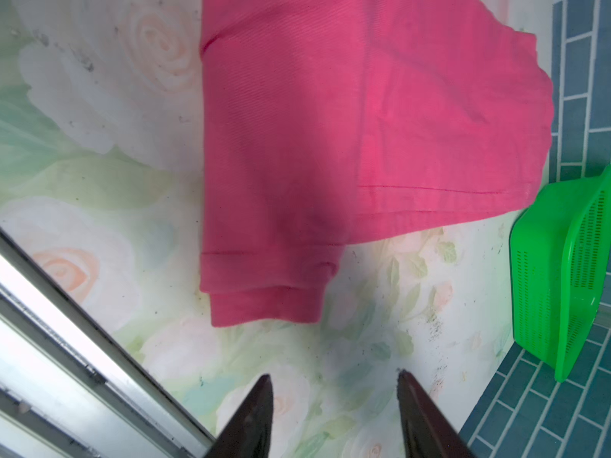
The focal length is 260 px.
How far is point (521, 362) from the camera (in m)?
0.650
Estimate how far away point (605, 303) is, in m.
0.606
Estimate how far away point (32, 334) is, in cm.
14.2
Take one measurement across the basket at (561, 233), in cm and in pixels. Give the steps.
Actual size ≈ 35.2 cm
Opposite edges: (541, 359), (569, 180)
Apparent size = √((569 − 541)² + (359 − 180)²) = 181 px
